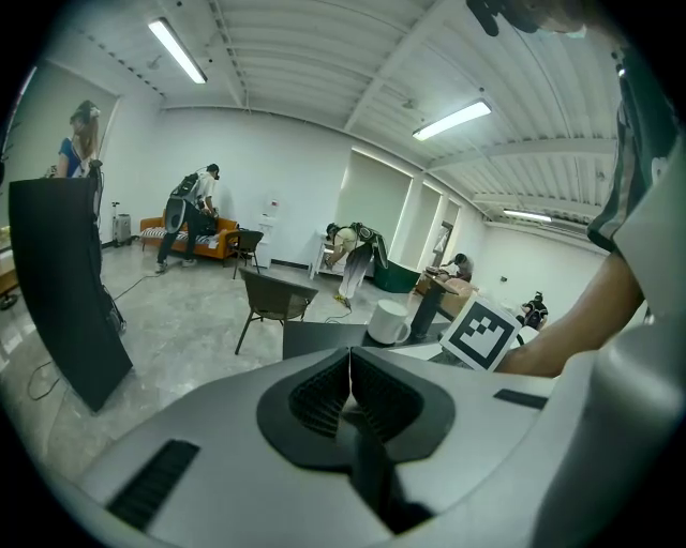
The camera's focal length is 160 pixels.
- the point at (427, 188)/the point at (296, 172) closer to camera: point at (296, 172)
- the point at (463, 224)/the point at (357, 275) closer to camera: point at (357, 275)
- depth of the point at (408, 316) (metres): 2.36
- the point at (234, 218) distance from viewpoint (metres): 2.46
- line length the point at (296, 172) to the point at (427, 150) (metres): 2.53
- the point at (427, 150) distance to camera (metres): 2.52
